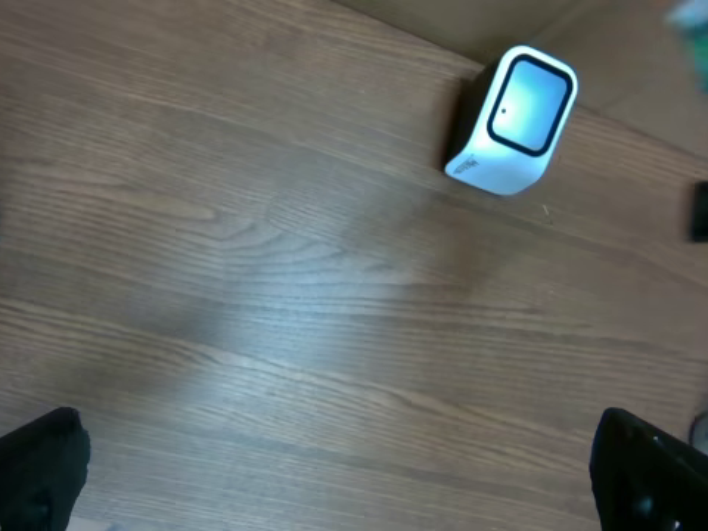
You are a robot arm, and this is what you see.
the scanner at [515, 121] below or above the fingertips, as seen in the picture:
above
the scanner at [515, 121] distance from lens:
18.1 inches
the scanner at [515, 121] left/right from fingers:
7.4 inches to the right
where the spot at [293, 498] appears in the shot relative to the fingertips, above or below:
below
